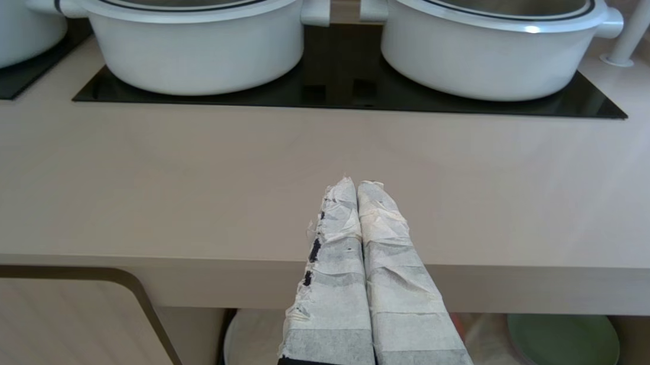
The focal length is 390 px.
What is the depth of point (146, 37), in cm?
48.9
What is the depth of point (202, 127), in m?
0.505
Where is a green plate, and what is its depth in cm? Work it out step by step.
Position in the image: (566, 344)
Opposite edges: (515, 348), (619, 350)
Apparent size = √((619 - 515)² + (350 - 348)²) = 104 px
Physical size ≈ 19.4 cm
Distance = focal length × physical size / apparent size = 390 × 19.4 / 104 = 72.7 cm
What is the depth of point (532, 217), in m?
0.407
